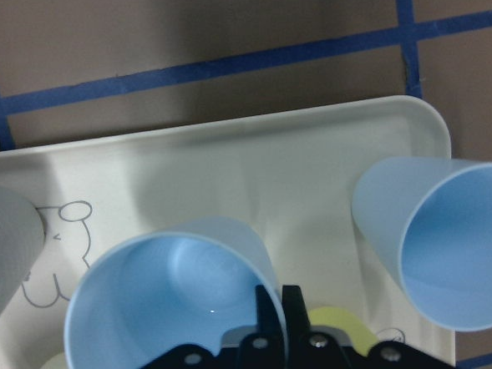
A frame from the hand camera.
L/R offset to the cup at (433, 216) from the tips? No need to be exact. right 101 mm
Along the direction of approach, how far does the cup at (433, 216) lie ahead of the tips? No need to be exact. 81 mm
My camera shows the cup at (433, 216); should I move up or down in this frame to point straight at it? up
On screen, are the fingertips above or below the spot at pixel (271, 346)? above
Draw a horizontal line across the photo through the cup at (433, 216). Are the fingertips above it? no
